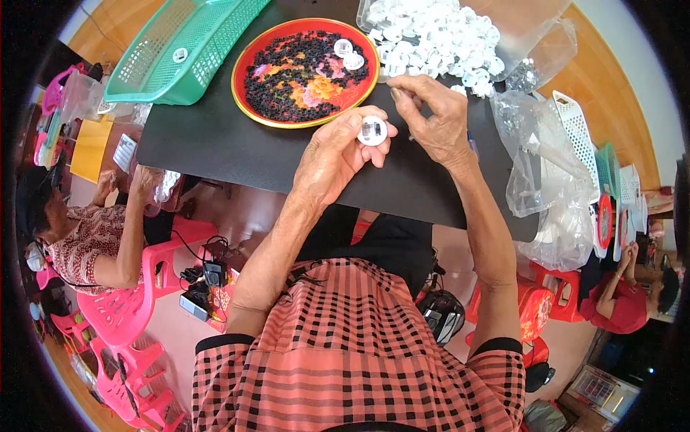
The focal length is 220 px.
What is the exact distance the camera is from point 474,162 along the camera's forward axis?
0.809ft

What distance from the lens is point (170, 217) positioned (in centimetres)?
64.6

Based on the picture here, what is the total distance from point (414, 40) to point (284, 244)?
0.389 m

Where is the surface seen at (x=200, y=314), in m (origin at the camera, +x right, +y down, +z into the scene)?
(-0.557, 0.378, 0.600)

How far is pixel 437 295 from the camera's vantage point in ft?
2.395

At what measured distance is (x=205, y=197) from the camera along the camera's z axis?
3.307ft

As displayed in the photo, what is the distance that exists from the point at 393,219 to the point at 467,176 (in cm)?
30.0

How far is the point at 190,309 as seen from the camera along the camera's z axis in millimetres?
596

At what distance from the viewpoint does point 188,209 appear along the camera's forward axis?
100.4cm

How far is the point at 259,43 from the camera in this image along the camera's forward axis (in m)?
0.269

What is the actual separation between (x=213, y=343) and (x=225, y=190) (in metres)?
0.966

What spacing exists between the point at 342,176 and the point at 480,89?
29.9 cm

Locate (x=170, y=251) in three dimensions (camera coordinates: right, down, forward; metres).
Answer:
(-0.764, 0.173, 0.679)

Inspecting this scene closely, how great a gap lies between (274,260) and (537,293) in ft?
3.516

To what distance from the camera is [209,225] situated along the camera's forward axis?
3.344 feet

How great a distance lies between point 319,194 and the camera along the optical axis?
9.42 inches

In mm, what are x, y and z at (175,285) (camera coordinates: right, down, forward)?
(-831, 349, 739)

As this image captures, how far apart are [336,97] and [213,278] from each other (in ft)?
2.151
